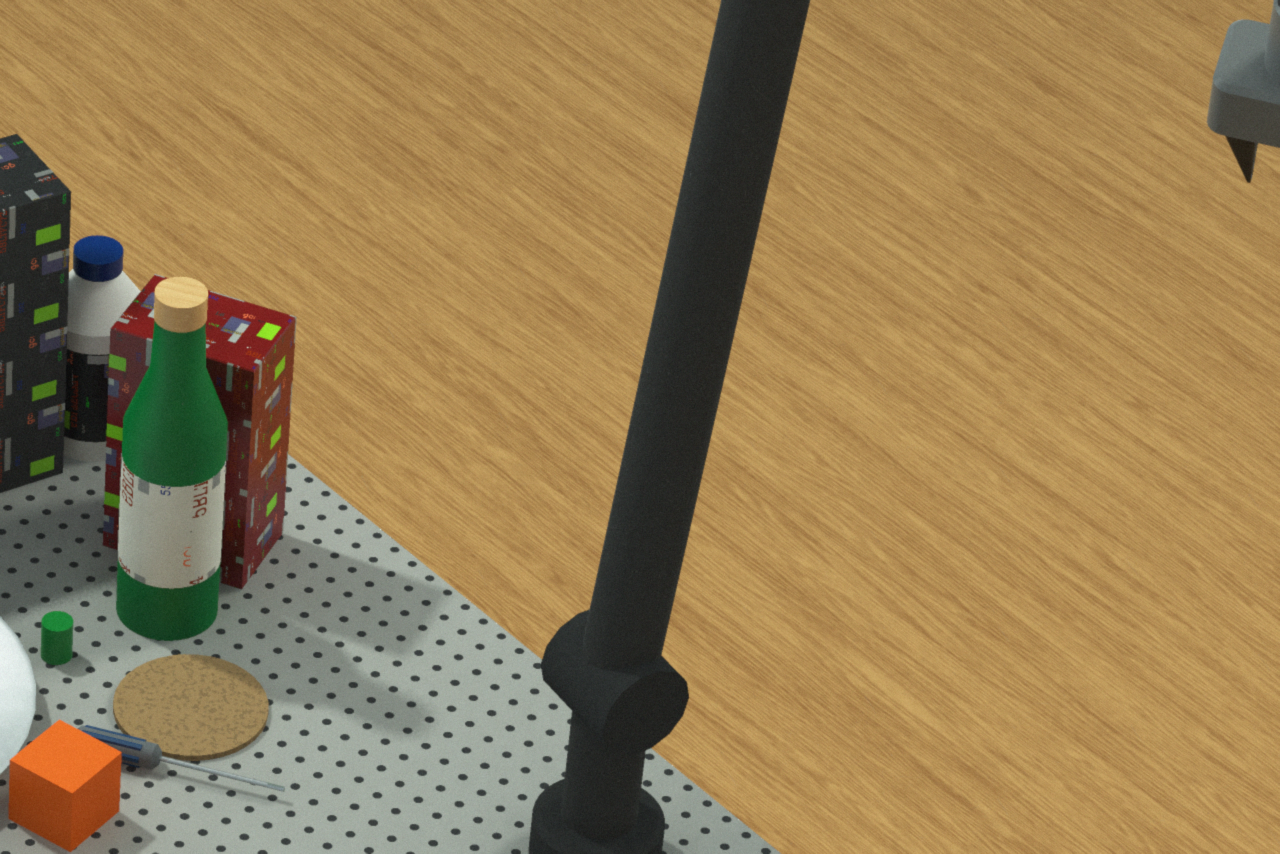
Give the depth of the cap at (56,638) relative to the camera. The photo places the cap at (56,638) at a depth of 2.96 meters.
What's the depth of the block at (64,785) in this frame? The depth of the block at (64,785) is 2.82 meters.
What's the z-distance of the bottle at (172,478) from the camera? The z-distance from the camera to the bottle at (172,478) is 2.92 meters.
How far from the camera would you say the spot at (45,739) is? The z-distance from the camera to the spot at (45,739) is 2.85 meters.
